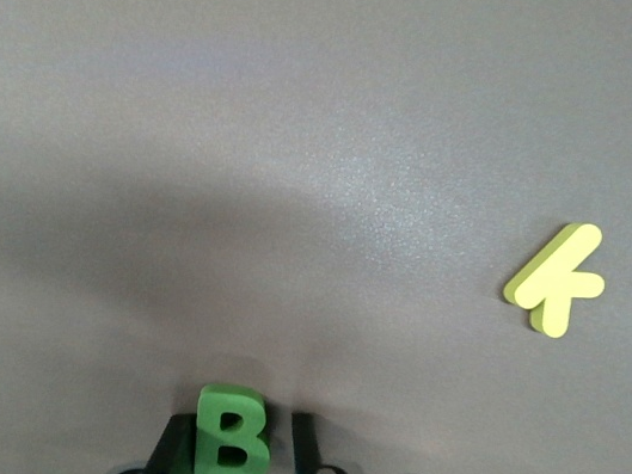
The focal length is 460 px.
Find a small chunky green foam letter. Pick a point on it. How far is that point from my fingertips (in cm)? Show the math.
Where the fingertips would meet: at (243, 438), depth ≈ 16.4 cm
Small chunky green foam letter: at (232, 448), depth ≈ 15.3 cm
Ahead = object depth − fingertip depth = 15.3 − 16.4 = -1.1 cm
Right of the fingertips ≈ -0.3 cm
Down from the fingertips ≈ -0.1 cm
Distance = √(ahead² + right² + down²) = √((-1.1)² + (-0.3)² + (-0.1)²) = 1.1 cm
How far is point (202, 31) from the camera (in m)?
0.139
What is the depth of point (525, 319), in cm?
15.3
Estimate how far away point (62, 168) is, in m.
0.143
